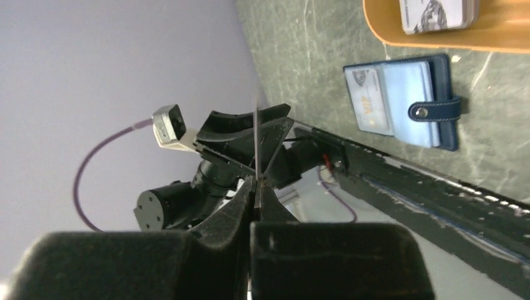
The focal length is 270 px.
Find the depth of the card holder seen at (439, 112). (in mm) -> Roughly 258 millimeters
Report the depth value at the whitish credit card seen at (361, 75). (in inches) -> Roughly 14.0 inches
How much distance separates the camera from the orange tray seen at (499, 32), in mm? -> Roughly 194 millimeters
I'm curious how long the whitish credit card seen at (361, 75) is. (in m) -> Roughly 0.094 meters
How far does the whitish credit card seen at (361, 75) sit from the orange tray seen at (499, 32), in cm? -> Roughly 16.9 centimeters
